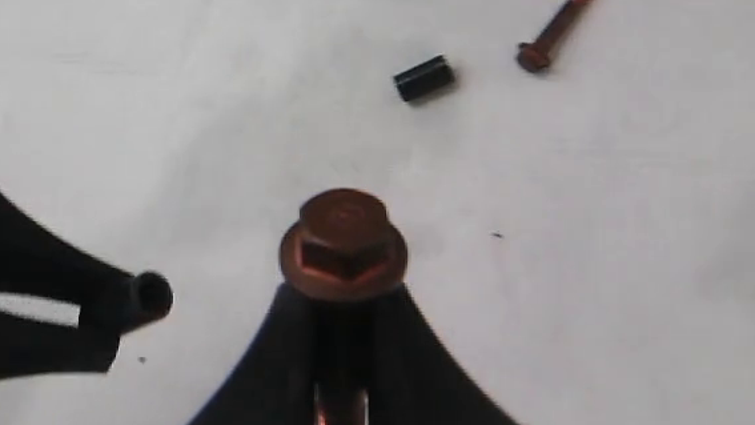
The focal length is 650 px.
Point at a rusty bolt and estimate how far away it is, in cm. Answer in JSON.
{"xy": [342, 253], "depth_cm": 9.0}
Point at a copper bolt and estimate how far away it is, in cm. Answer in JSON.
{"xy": [534, 55], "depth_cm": 37.2}
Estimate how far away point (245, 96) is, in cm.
46.2
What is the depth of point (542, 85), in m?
0.38
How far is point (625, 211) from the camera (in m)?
0.34
